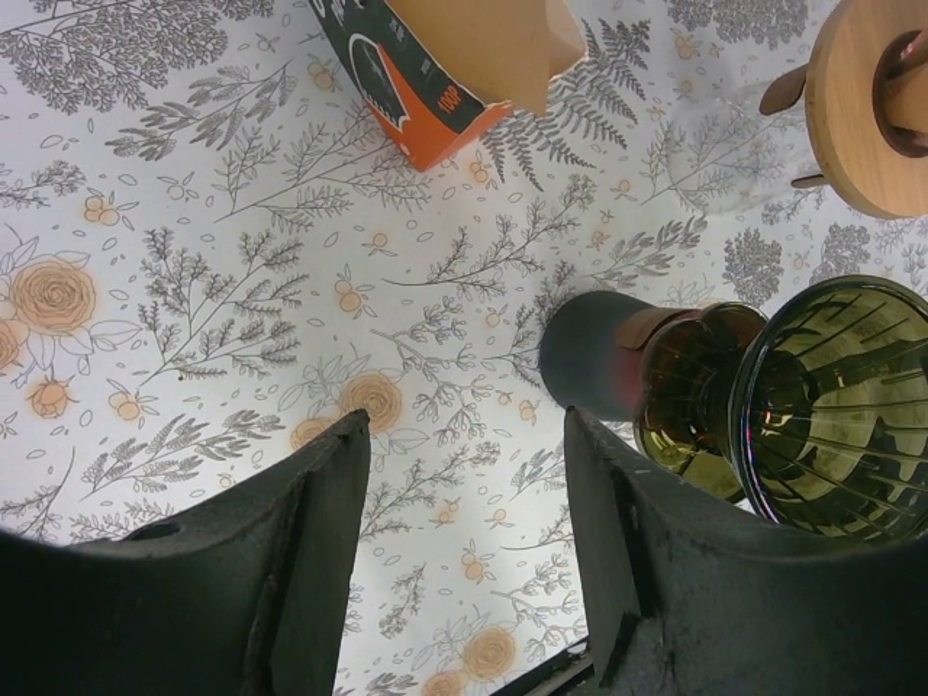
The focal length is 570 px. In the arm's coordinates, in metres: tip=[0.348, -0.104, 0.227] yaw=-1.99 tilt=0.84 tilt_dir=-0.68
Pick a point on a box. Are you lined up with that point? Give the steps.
Box: at (440, 68)
Going straight down, the gripper lands at: (372, 360)
Error right in the picture ≈ 0.014 m
Error up in the picture ≈ 0.127 m
Picture right, in the arm's axes = (cos(yaw), sin(yaw)) = (cos(-1.99), sin(-1.99)) = (-0.407, -0.913)
Picture up, in the arm's axes = (-sin(yaw), cos(yaw)) = (0.913, -0.407)
Move = error right * picture right + error up * picture up = 0.014 * (-0.407, -0.913) + 0.127 * (0.913, -0.407) = (0.110, -0.064) m
Goal = tip + move = (0.348, -0.104) + (0.110, -0.064) = (0.458, -0.168) m
Length of the move = sqrt(0.110^2 + (-0.064)^2) = 0.127 m
Lined up (within 0.02 m)? 0.127 >= 0.02, so no
